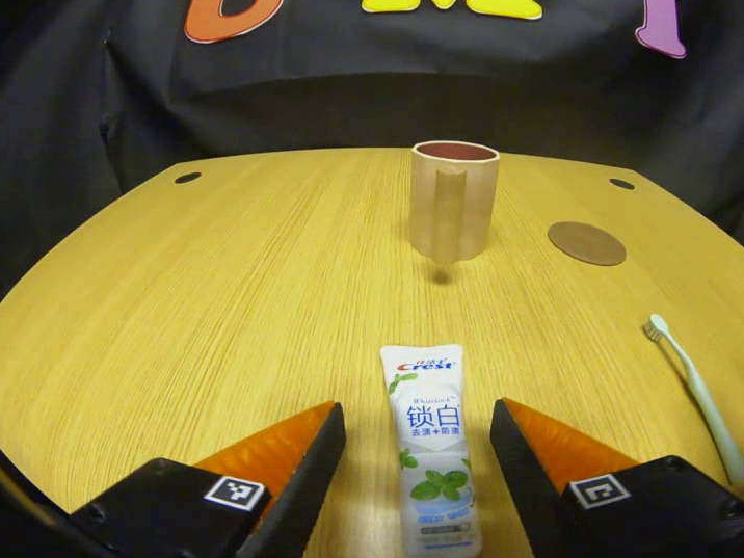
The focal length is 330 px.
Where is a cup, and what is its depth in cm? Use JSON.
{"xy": [454, 166], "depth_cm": 23.3}
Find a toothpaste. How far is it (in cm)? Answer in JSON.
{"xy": [422, 369], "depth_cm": 18.1}
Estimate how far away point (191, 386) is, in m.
0.16
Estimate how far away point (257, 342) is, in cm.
20.0
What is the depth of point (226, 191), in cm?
40.4
